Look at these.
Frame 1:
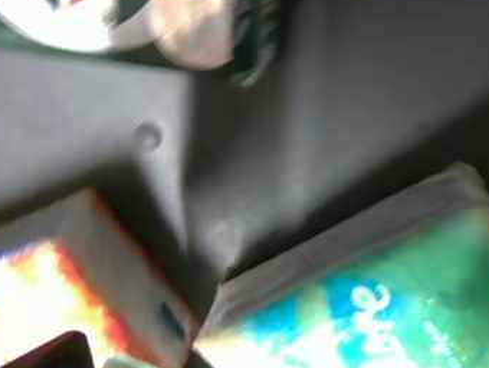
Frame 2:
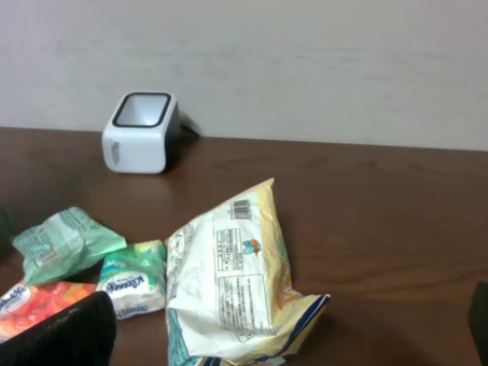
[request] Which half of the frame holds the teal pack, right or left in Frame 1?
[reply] right
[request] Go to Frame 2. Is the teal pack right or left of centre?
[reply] left
